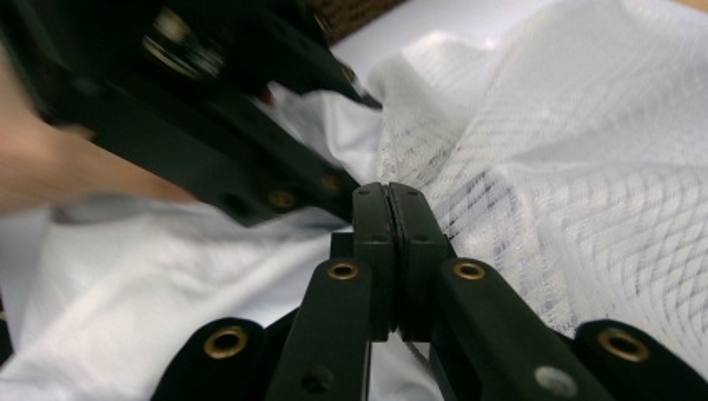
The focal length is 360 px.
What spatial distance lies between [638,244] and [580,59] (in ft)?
0.42

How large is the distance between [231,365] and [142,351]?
143mm

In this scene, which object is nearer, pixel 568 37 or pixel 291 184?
pixel 291 184

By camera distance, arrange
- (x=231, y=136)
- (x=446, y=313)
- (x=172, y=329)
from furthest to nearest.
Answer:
(x=172, y=329), (x=231, y=136), (x=446, y=313)

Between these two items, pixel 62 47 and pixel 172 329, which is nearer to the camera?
pixel 62 47

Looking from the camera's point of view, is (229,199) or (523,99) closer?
(229,199)

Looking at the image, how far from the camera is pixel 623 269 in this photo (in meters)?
0.17

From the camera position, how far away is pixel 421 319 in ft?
0.27

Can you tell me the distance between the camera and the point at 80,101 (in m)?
0.08

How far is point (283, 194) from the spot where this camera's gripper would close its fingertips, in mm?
40

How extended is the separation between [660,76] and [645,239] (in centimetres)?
11.7

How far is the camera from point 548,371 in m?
0.05

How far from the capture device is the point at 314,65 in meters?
0.17

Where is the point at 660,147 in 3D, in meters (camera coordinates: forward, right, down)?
(0.199, 0.170, -0.029)

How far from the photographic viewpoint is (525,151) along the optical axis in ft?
0.66

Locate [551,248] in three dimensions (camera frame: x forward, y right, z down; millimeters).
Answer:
(170, 94, 23)

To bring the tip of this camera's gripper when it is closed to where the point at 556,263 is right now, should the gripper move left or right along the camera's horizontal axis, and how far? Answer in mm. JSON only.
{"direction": "right", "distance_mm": 86}

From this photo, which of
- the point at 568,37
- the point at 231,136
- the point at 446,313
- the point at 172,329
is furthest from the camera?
the point at 568,37

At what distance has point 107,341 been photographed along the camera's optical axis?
167mm

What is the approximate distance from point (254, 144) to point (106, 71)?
4.5cm

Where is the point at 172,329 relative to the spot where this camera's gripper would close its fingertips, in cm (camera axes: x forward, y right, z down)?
(5.5, -9.3, 5.4)

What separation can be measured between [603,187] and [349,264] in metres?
0.17

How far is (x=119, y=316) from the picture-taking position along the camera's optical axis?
17.2 cm

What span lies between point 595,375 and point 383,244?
4.2 cm

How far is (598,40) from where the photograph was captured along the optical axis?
0.24 metres

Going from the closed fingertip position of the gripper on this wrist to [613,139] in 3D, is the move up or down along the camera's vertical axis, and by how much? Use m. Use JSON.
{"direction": "up", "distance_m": 0.041}

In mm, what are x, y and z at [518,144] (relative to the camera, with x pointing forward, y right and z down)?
(203, 93, -31)
